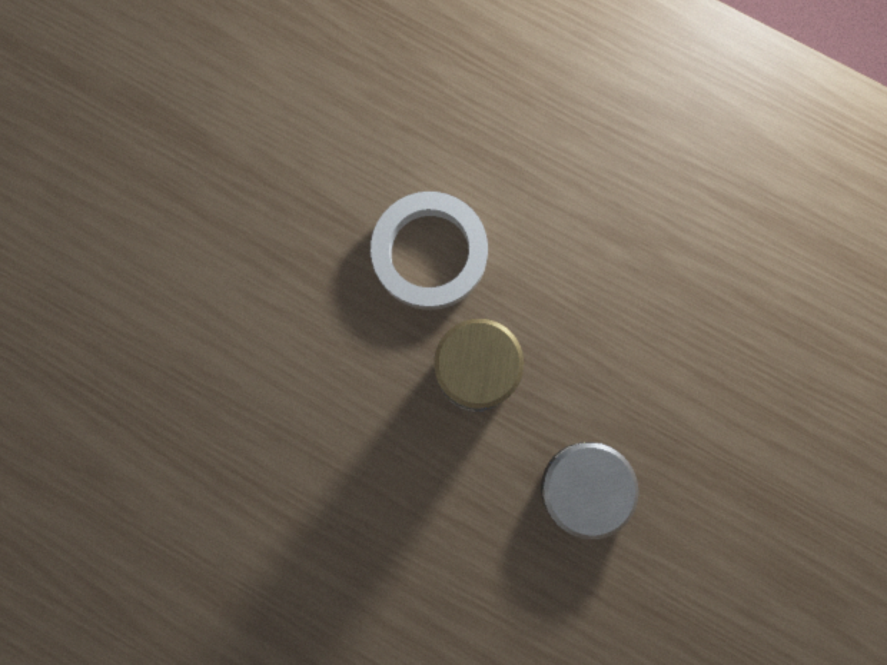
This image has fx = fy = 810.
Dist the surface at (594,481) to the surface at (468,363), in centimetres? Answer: 16.8
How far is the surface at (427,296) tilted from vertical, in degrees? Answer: 89
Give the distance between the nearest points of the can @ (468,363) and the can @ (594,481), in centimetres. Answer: 6.9
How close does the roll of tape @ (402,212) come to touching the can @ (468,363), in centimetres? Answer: 3.2
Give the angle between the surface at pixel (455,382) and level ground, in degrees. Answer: 1
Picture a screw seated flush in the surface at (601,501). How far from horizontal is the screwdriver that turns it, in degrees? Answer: 90
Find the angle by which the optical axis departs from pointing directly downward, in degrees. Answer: 7
